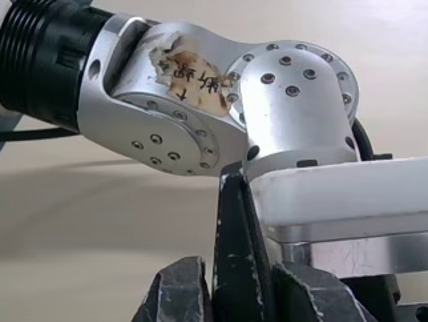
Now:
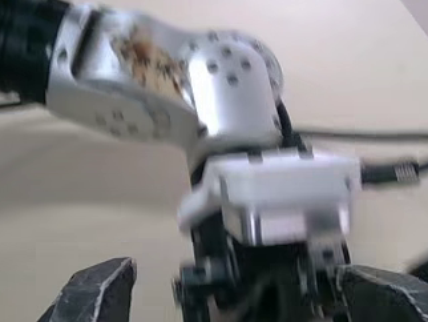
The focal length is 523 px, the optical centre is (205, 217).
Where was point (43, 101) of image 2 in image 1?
[75, 123]
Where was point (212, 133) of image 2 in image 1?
[264, 153]
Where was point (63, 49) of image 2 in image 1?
[95, 60]
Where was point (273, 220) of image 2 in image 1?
[329, 244]
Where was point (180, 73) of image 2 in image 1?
[228, 87]
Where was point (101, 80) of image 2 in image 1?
[135, 94]
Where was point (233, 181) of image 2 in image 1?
[267, 190]
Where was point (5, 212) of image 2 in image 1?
[29, 254]
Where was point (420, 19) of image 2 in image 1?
out of view
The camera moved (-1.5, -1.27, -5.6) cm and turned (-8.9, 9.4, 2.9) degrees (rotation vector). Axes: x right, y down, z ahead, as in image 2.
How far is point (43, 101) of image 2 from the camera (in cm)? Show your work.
Match in image 1: (75, 123)
Lens distortion: small
With the camera's turn undone = (75, 123) rotated by (8.9, -9.4, -2.9) degrees = (-36, 37)
Shift in x = -36 - 43 = -79 px
Pixels from centre = -36 - 205 = -241 px
Depth = (focal length * move right - pixels from centre * move ahead) / shift = (523 * (-1.5) - (-241) * (-5.6)) / (-79) = (-784.5 - 1349.6) / (-79) = -2134.1 / (-79) = 27.0 cm
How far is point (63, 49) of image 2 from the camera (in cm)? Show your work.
Match in image 1: (95, 60)
Lens distortion: small
With the camera's turn undone = (95, 60) rotated by (8.9, -9.4, -2.9) degrees = (-20, -36)
Shift in y = -36 - 49 = -85 px
Pixels from centre = -36 - 217 = -253 px
Depth = (focal length * move down - pixels from centre * move ahead) / shift = (523 * (-1.27) - (-253) * (-5.6)) / (-85) = (-664.21 - 1416.8) / (-85) = -2081.01 / (-85) = 24.5 cm
